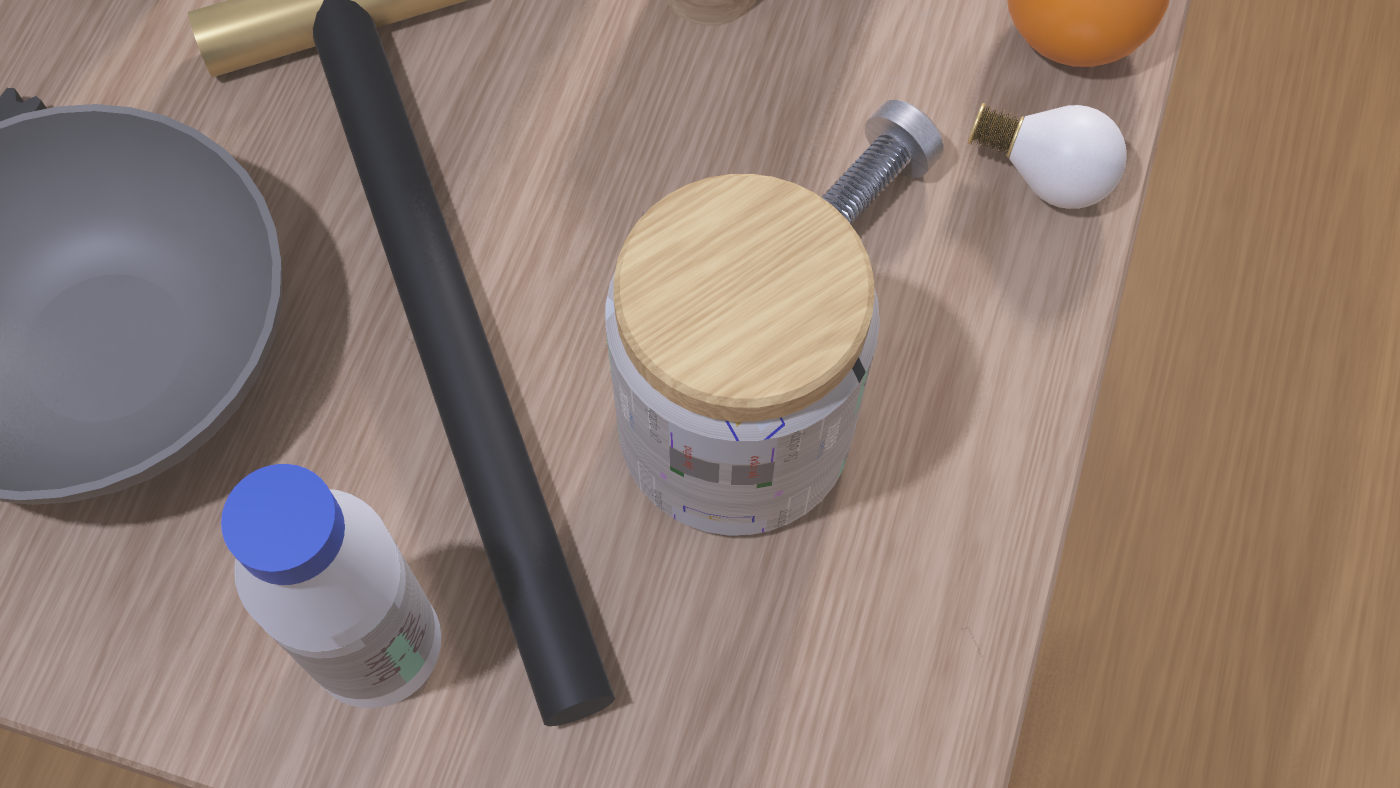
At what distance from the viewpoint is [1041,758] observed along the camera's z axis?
55.45 inches

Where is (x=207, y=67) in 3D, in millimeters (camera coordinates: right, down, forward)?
(-193, -128, 616)

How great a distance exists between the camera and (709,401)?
0.45 meters

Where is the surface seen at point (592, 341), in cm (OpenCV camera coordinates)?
(-4.0, -2.0, 58.7)

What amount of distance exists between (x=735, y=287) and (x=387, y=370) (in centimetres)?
17.4

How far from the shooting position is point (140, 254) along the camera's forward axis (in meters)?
0.59

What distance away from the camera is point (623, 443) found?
54.4cm

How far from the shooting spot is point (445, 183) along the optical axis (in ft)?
2.01

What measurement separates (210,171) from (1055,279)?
317mm

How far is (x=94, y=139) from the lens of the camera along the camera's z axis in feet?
1.90

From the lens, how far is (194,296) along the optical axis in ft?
1.93

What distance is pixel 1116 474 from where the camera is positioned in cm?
151.4

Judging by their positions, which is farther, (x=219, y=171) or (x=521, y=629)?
(x=219, y=171)

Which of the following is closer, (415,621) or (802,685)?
(415,621)

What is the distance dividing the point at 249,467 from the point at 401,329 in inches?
2.95

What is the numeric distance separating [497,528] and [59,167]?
21.9 cm

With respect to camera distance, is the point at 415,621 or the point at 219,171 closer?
the point at 415,621

